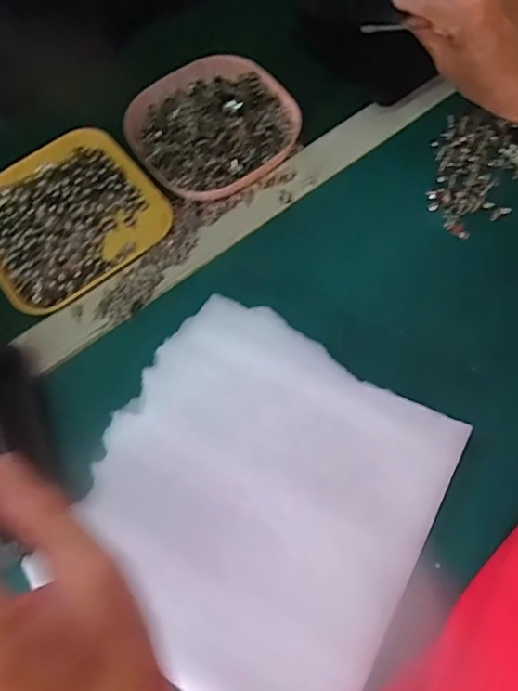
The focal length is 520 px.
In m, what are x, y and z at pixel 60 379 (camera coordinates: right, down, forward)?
(-0.145, 0.025, 0.378)

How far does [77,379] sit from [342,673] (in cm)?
25.8

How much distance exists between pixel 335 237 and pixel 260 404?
0.15 metres

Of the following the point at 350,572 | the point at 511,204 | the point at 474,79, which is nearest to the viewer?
the point at 350,572

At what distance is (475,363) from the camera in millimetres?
379

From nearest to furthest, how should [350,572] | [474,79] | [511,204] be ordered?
[350,572] → [474,79] → [511,204]

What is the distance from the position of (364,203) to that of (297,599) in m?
0.30

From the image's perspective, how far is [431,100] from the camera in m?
0.45

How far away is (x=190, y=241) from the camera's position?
0.42m

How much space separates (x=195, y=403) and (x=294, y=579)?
13.3cm

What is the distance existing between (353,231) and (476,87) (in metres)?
0.13

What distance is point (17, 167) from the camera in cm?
45.8

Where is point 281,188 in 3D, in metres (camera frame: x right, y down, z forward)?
(0.019, -0.134, 0.438)

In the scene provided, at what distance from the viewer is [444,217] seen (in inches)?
16.47

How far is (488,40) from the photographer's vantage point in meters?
0.33

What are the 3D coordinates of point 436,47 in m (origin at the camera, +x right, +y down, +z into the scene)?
(0.126, -0.211, 0.366)

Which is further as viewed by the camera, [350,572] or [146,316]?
[146,316]

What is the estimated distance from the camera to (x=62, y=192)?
450 millimetres

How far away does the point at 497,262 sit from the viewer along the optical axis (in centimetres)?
40.6

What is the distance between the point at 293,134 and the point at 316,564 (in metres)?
0.34

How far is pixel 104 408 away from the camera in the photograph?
36.8 centimetres

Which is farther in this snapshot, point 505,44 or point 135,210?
point 135,210
